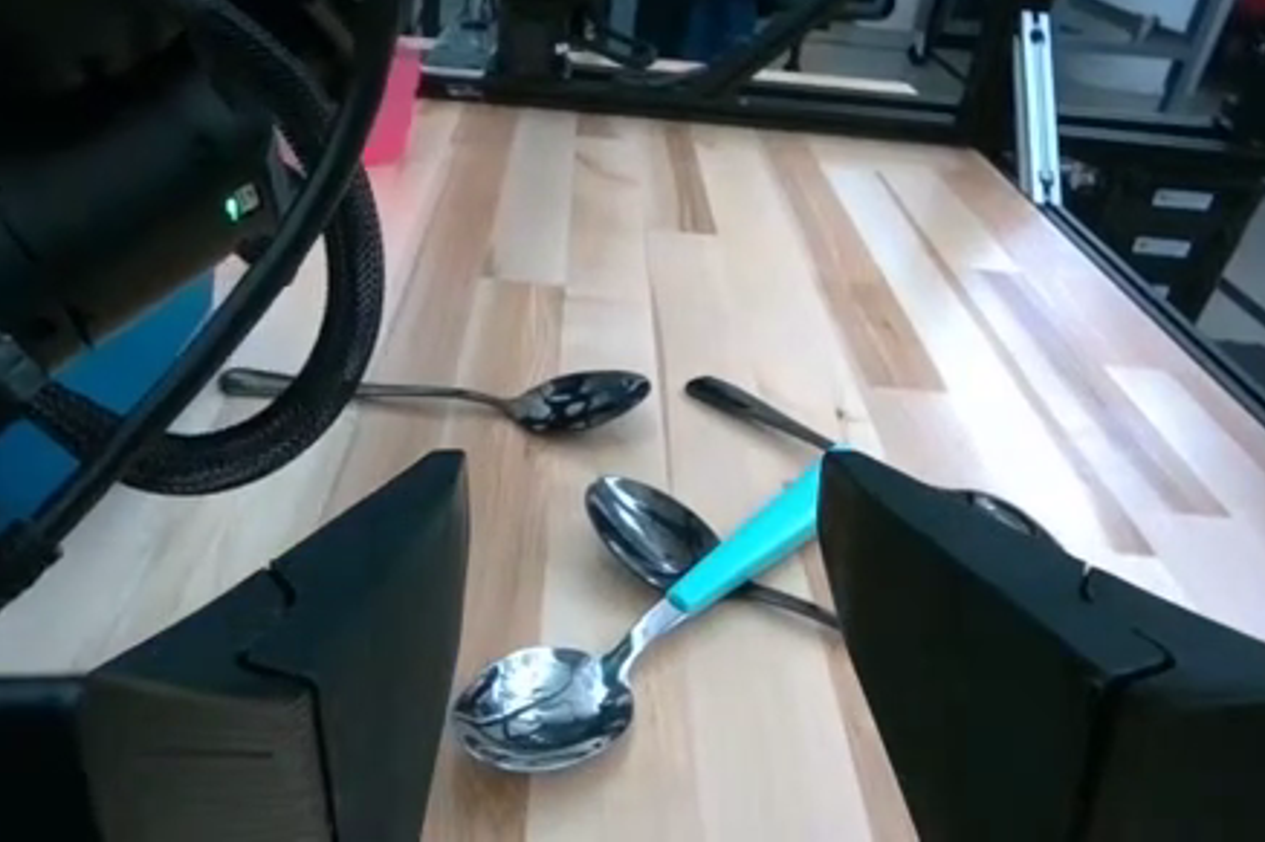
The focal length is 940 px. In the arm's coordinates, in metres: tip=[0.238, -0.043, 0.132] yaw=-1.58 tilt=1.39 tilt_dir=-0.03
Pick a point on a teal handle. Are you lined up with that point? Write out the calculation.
Teal handle: at (777, 528)
Spot straight below the gripper: below the image
Gap right in the image ≈ 0.076 m
Gap up in the image ≈ 0.147 m
Image right, in the arm's axes = (cos(yaw), sin(yaw)) = (cos(-1.58), sin(-1.58)) = (-0.009, -1.000)
Image up, in the arm's axes = (-sin(yaw), cos(yaw)) = (1.000, -0.009)
Move = gap right * image right + gap up * image up = 0.076 * (-0.009, -1.000) + 0.147 * (1.000, -0.009) = (0.146, -0.077) m
New position = tip + move = (0.238, -0.043) + (0.146, -0.077) = (0.384, -0.120) m
Distance to move = sqrt(0.146^2 + (-0.077)^2) = 0.165 m
Lined up (within 0.02 m)? 0.165 >= 0.02, so no
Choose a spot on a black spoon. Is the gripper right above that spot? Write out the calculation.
Black spoon: at (571, 403)
Spot straight below the gripper: below the image
Gap right in the image ≈ 0.009 m
Gap up in the image ≈ 0.215 m
Image right, in the arm's axes = (cos(yaw), sin(yaw)) = (cos(-1.58), sin(-1.58)) = (-0.009, -1.000)
Image up, in the arm's axes = (-sin(yaw), cos(yaw)) = (1.000, -0.009)
Move = gap right * image right + gap up * image up = 0.009 * (-0.009, -1.000) + 0.215 * (1.000, -0.009) = (0.215, -0.011) m
New position = tip + move = (0.238, -0.043) + (0.215, -0.011) = (0.453, -0.054) m
Distance to move = sqrt(0.215^2 + (-0.011)^2) = 0.215 m
Lined up (within 0.02 m)? 0.215 >= 0.02, so no
